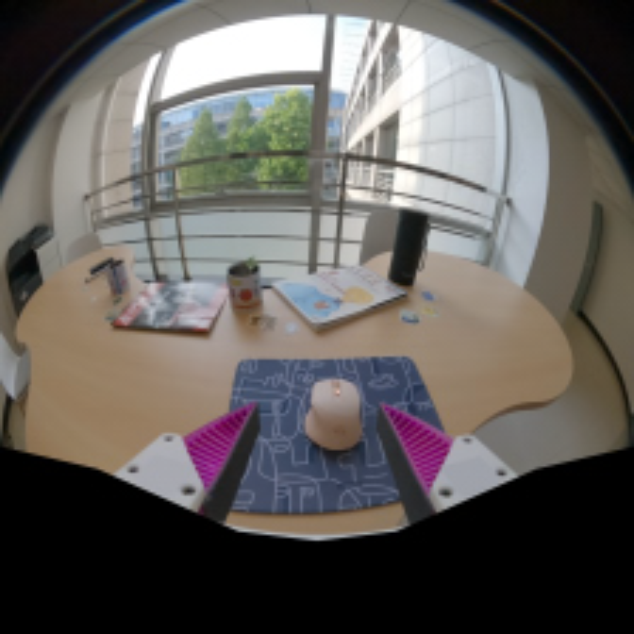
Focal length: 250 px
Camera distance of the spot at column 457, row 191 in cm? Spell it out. One hundred fifty-six centimetres
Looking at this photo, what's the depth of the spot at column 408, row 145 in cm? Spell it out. One hundred seventy-six centimetres
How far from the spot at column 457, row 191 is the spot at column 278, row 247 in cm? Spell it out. One hundred fifty-three centimetres
